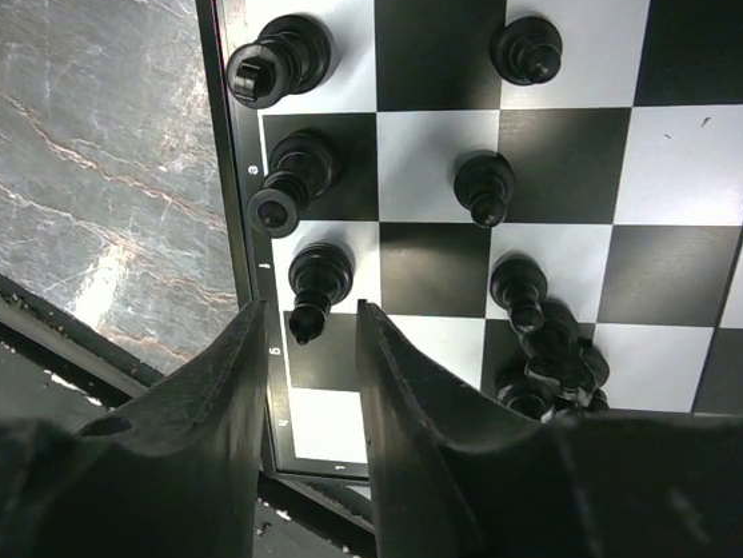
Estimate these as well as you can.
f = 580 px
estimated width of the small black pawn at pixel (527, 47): 1.6 centimetres.
